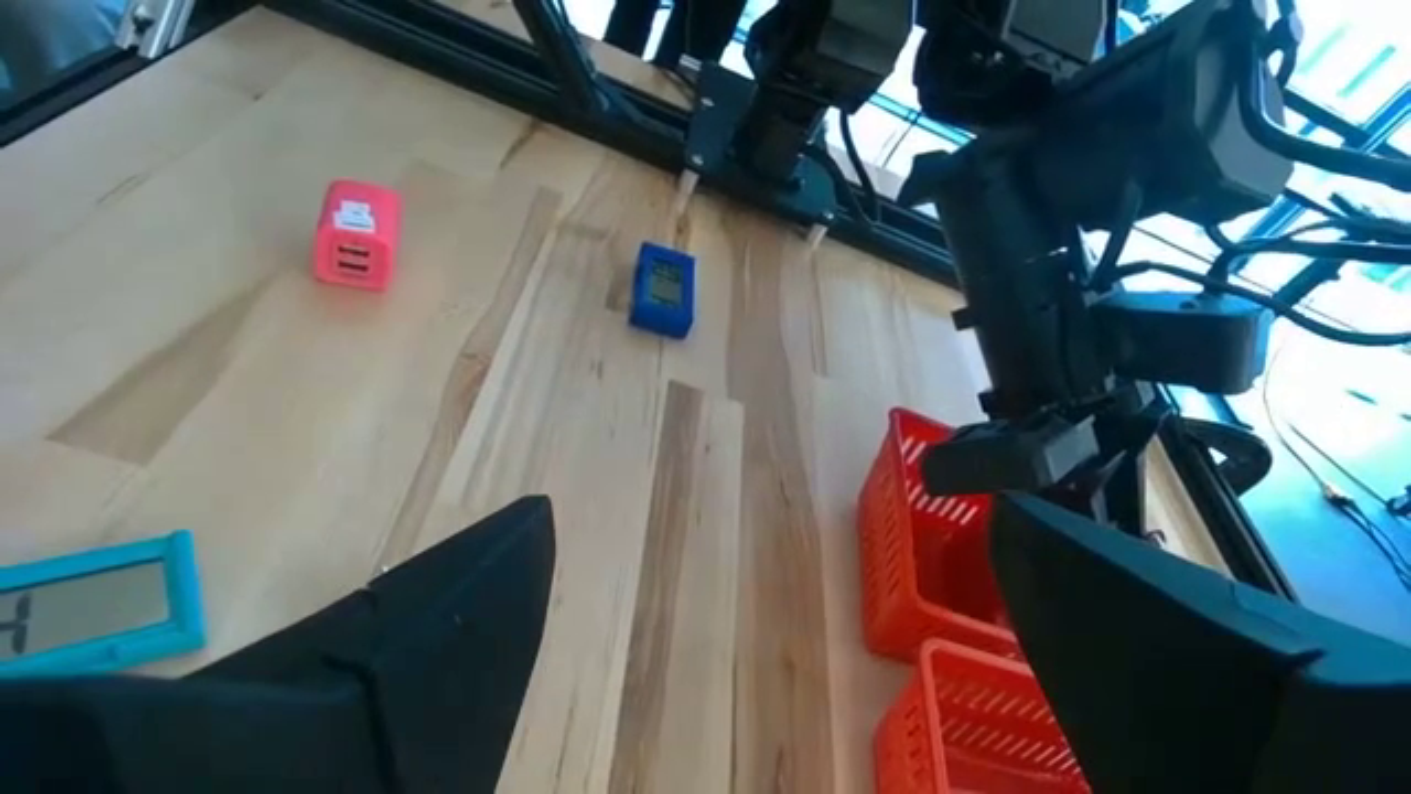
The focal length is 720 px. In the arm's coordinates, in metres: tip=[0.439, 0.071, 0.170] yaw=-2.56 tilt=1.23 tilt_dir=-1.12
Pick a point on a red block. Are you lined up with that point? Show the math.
Red block: at (360, 219)
Where the gripper would land if lowered straight down: below the image
Offset right in the image ~ -0.142 m
Offset up in the image ~ 0.230 m
Image right, in the arm's axes = (cos(yaw), sin(yaw)) = (cos(-2.56), sin(-2.56)) = (-0.836, -0.549)
Image up, in the arm's axes = (-sin(yaw), cos(yaw)) = (0.549, -0.836)
Move = offset right * image right + offset up * image up = -0.142 * (-0.836, -0.549) + 0.230 * (0.549, -0.836) = (0.245, -0.114) m
Goal = tip + move = (0.439, 0.071) + (0.245, -0.114) = (0.684, -0.043) m
Length of the move = sqrt(0.245**2 + (-0.114)**2) = 0.270 m
Lined up (within 0.02 m)? 0.270 >= 0.02, so no
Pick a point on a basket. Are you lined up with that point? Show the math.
Basket: at (966, 737)
Where the gripper would land if lowered straight down: below the image
Offset right in the image ~ 0.164 m
Offset up in the image ~ 0.058 m
Image right, in the arm's axes = (cos(yaw), sin(yaw)) = (cos(-2.56), sin(-2.56)) = (-0.836, -0.549)
Image up, in the arm's axes = (-sin(yaw), cos(yaw)) = (0.549, -0.836)
Move = offset right * image right + offset up * image up = 0.164 * (-0.836, -0.549) + 0.058 * (0.549, -0.836) = (-0.105, -0.139) m
Goal = tip + move = (0.439, 0.071) + (-0.105, -0.139) = (0.334, -0.068) m
Length of the move = sqrt((-0.105)**2 + (-0.139)**2) = 0.174 m
Lined up (within 0.02 m)? 0.174 >= 0.02, so no
